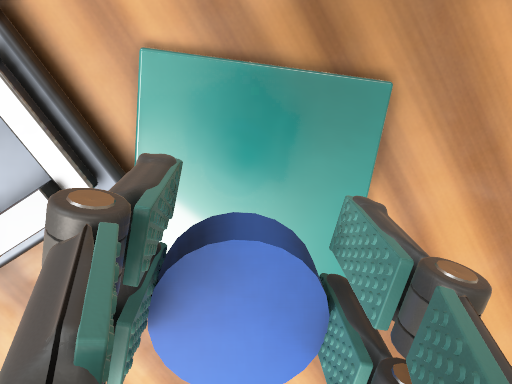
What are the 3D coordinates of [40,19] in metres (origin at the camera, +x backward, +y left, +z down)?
(-0.201, 0.105, -0.084)

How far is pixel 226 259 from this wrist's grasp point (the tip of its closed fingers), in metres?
0.011

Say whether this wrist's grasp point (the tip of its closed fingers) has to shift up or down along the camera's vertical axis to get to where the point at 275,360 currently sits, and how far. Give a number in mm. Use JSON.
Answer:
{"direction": "down", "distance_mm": 30}

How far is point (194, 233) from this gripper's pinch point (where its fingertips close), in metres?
0.021

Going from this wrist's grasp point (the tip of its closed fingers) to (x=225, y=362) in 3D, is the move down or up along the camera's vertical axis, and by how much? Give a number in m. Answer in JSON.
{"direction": "down", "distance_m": 0.030}

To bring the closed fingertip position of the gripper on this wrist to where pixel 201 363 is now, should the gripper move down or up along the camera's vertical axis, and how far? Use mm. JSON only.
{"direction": "down", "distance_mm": 30}

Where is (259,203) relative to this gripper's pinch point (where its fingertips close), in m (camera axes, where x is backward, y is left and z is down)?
(-0.103, -0.004, -0.017)

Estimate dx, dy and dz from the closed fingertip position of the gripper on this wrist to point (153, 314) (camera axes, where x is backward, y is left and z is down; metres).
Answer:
(0.003, 0.029, 0.013)

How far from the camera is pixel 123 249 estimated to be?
0.283 ft

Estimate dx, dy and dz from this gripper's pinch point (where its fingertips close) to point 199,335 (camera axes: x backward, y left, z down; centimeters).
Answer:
(0.2, 1.5, 2.0)

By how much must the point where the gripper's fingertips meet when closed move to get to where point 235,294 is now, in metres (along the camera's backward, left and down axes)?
(0.005, 0.004, 0.007)

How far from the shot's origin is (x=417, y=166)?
233mm

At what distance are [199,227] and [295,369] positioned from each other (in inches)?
2.18

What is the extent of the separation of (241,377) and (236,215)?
52 millimetres

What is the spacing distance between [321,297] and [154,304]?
0.165 feet

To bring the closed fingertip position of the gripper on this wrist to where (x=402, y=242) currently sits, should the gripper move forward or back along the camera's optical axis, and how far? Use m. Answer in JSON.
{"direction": "back", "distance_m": 0.021}

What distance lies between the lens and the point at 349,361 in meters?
0.111

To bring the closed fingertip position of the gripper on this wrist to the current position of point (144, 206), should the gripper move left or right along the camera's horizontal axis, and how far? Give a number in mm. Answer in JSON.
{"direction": "left", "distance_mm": 22}

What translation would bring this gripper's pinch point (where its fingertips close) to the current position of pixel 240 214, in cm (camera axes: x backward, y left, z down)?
(-1.0, 0.3, -1.6)

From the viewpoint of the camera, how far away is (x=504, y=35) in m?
0.213
